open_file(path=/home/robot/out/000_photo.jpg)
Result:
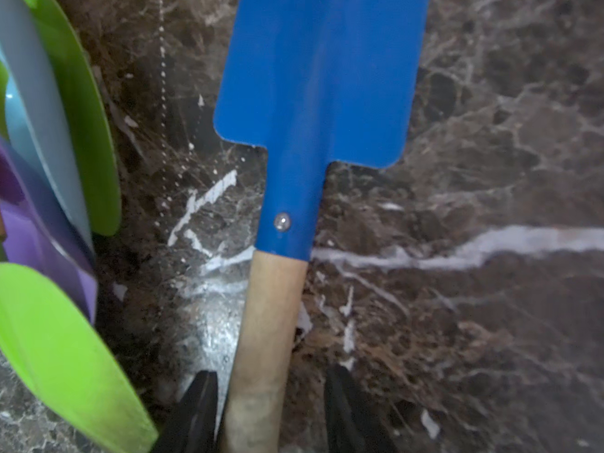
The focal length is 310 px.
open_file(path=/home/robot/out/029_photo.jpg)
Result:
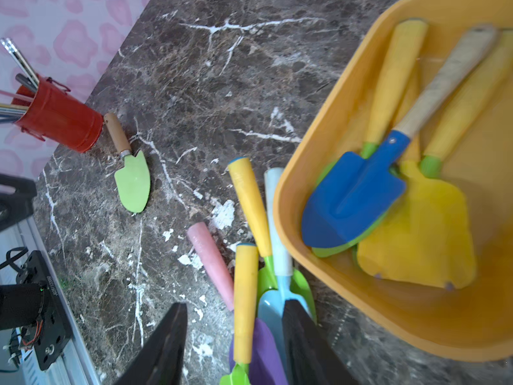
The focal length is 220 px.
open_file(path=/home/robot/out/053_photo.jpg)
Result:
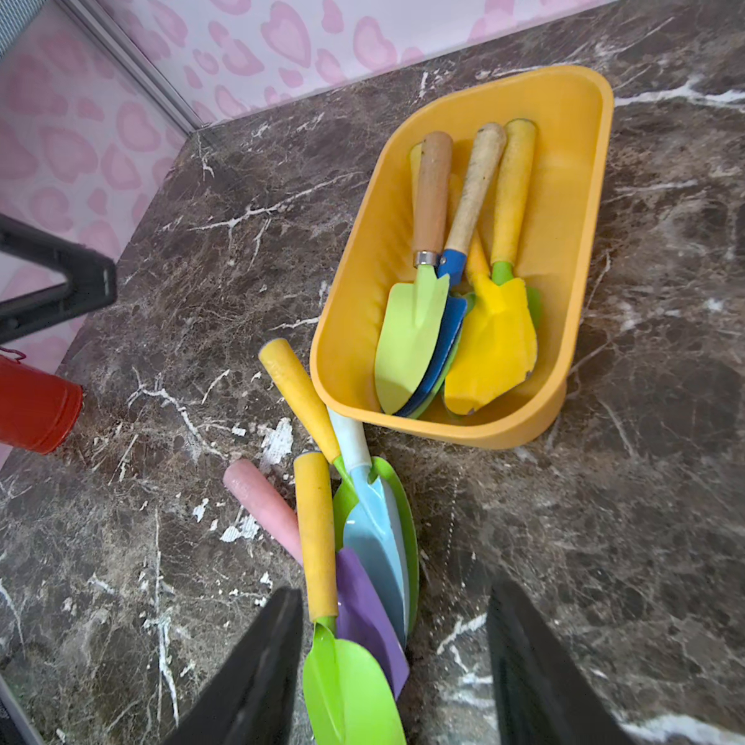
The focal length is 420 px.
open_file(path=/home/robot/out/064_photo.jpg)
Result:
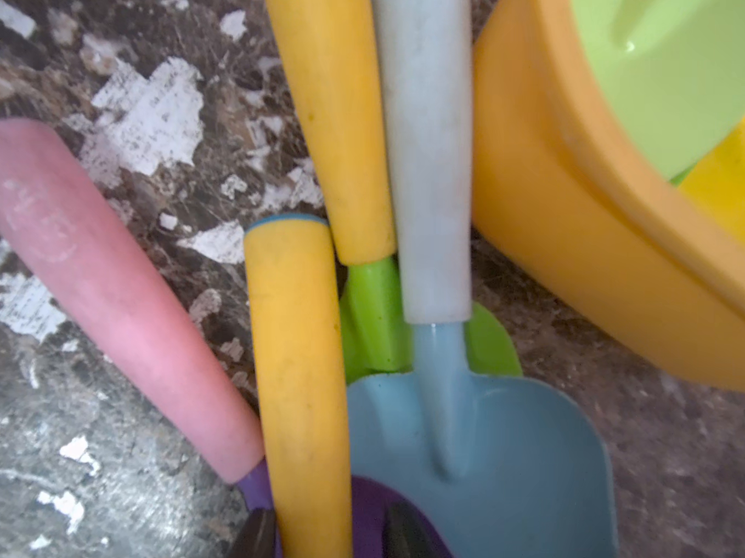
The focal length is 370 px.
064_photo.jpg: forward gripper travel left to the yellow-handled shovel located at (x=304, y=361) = 0.012 metres
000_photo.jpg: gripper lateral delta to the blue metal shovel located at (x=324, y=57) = Right 0.018 metres
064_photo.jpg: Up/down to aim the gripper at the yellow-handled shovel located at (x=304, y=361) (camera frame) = Up
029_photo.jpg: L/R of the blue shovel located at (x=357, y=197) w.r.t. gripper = Right
